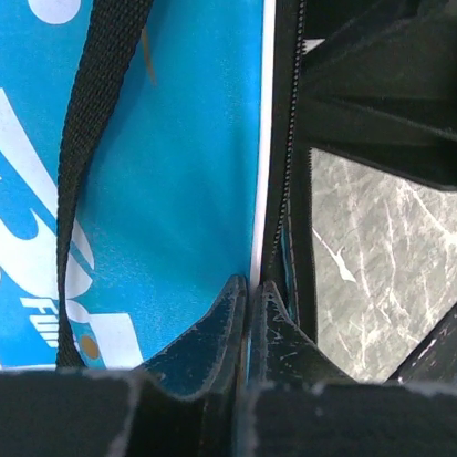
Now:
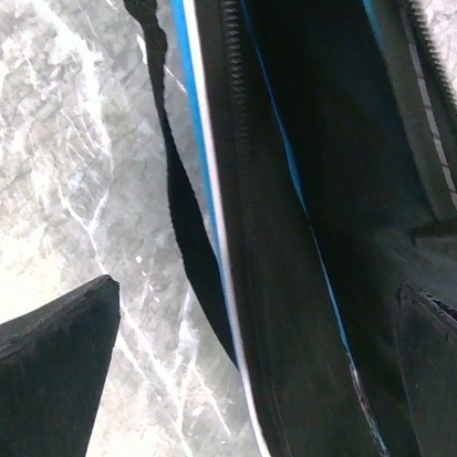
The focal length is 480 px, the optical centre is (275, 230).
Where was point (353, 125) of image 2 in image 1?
moved
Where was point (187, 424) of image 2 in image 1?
hidden
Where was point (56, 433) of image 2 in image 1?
on the gripper
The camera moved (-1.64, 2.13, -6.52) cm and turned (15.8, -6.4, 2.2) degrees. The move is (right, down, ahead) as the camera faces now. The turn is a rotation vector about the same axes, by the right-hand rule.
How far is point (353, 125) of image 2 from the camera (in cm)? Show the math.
Match in image 1: it moved, so can't triangulate
Depth by eye ≈ 15.7 cm
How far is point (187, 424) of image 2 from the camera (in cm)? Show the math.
Match in image 1: hidden, so can't triangulate
Depth by eye ≈ 33.1 cm
